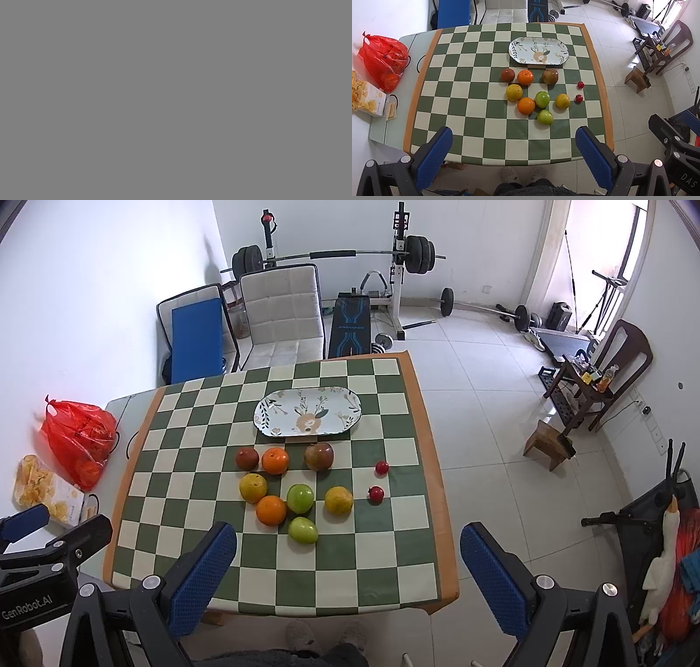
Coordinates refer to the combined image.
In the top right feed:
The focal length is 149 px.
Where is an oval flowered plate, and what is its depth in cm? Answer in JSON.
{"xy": [539, 50], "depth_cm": 67.0}
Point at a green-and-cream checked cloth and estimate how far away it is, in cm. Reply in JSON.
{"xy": [474, 113], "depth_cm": 54.5}
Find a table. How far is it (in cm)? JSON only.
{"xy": [391, 132], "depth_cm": 48.7}
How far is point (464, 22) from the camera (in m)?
1.14
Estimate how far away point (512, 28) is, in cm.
75.2
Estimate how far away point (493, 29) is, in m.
0.75
